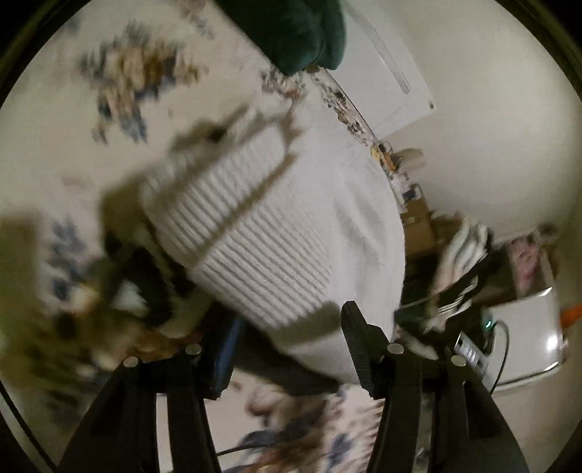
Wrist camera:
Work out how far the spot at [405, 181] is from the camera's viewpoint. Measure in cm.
140.3
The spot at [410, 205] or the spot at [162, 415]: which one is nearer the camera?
spot at [162, 415]
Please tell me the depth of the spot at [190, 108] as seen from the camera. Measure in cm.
23.6
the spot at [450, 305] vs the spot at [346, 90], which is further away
spot at [450, 305]
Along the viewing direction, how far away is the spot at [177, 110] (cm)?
21.9
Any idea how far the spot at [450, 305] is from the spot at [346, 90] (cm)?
149.6
